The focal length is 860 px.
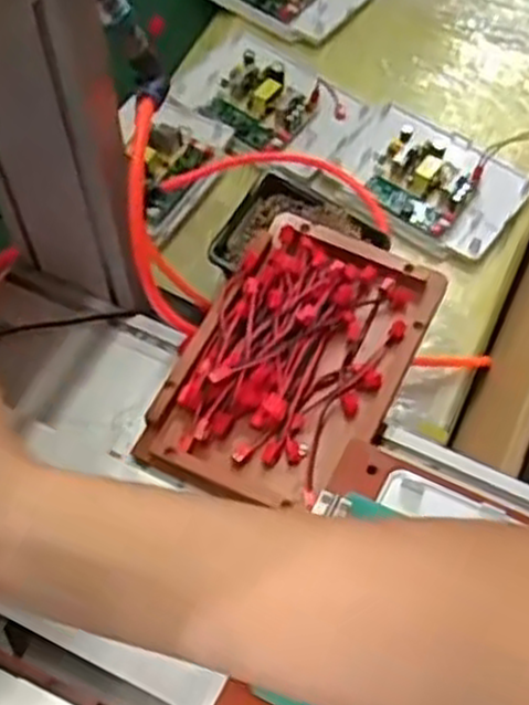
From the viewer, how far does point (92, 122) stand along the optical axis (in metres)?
0.515

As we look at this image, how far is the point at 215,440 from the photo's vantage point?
587 millimetres

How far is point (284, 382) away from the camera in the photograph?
0.597 metres

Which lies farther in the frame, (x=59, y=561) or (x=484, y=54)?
(x=484, y=54)

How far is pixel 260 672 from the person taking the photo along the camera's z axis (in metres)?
0.332

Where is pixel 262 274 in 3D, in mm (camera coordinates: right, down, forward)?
(-2, -55, 635)

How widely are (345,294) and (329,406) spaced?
90 mm

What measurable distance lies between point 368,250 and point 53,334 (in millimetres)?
244

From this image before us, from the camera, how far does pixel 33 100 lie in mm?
504

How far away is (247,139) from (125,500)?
63.2 cm

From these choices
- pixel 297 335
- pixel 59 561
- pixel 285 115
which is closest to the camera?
pixel 59 561

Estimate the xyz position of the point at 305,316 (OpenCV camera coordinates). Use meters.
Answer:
(0.029, -0.024, 0.618)

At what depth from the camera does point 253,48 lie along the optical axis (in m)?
0.953

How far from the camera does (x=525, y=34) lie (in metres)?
1.022

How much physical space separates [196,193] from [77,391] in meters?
0.314

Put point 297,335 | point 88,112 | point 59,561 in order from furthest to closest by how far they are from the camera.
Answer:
point 297,335 → point 88,112 → point 59,561

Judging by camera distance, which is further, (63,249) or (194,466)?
(63,249)

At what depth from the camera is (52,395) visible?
60.4cm

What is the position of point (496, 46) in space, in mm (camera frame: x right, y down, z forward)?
(265, -345, 1011)

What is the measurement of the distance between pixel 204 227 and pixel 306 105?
0.171 meters

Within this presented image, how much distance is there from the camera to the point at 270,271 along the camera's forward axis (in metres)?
0.631

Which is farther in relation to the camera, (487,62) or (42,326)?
(487,62)
